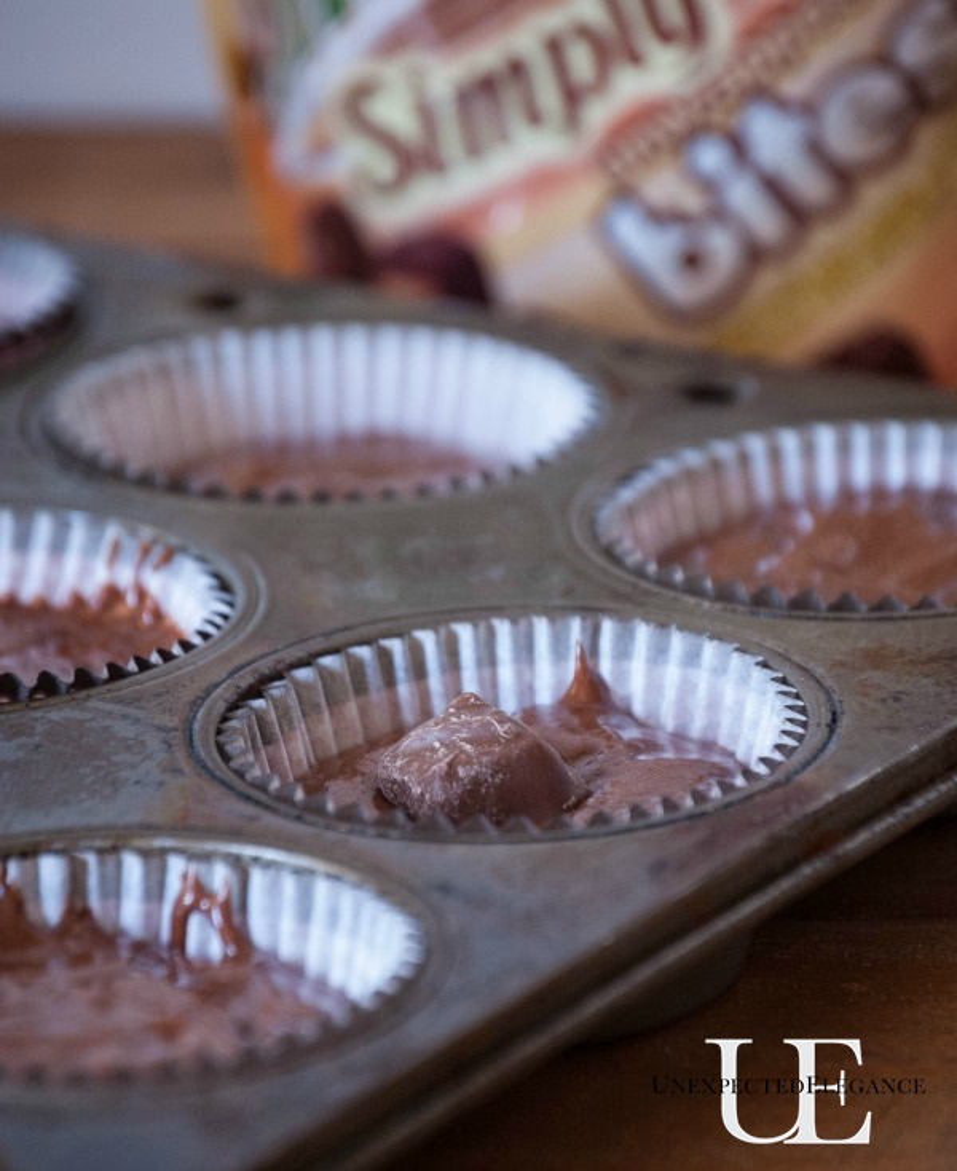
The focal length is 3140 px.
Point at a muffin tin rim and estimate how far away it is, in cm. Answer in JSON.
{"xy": [399, 626], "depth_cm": 38.0}
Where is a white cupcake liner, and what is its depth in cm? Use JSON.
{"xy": [511, 682], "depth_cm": 38.1}
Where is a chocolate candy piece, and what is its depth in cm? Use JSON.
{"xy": [477, 768], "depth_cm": 34.6}
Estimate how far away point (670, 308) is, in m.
0.494
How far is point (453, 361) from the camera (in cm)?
48.9
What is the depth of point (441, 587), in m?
0.392
